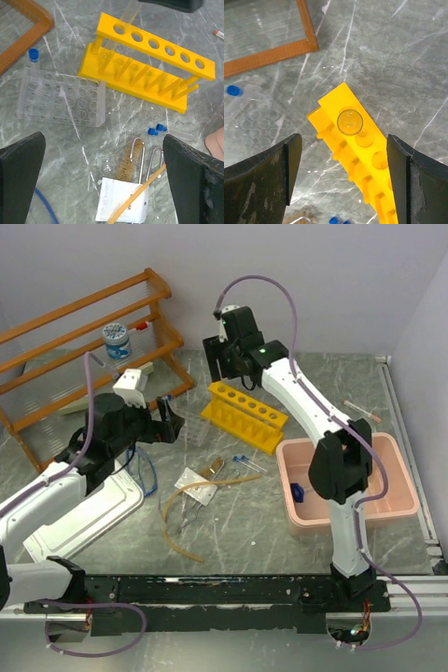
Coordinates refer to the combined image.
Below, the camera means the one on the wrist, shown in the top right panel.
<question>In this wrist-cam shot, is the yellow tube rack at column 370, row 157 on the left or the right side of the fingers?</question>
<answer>Right</answer>
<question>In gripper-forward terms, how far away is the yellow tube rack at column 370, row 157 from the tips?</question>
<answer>3.3 cm</answer>
